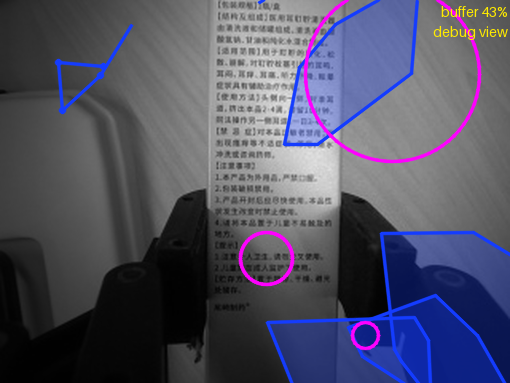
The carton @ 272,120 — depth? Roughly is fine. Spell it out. Nine centimetres.
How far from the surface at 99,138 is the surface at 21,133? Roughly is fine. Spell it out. Three centimetres.
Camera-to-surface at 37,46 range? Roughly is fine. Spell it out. Seventeen centimetres.
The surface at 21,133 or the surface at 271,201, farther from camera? The surface at 21,133.
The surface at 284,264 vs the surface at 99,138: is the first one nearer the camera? Yes.
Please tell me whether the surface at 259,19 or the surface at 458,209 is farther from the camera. The surface at 458,209.
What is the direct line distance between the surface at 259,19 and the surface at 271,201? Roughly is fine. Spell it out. Five centimetres.
